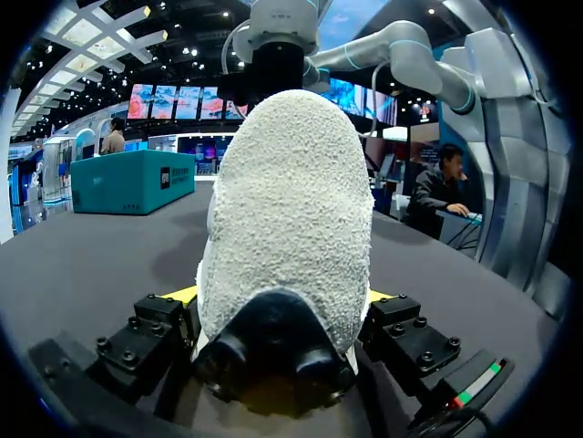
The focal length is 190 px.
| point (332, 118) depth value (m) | 0.072 |
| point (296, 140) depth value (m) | 0.069 |
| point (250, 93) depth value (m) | 0.207 |
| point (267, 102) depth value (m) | 0.073 |
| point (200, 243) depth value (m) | 0.244 |
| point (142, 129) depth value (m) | 3.903 |
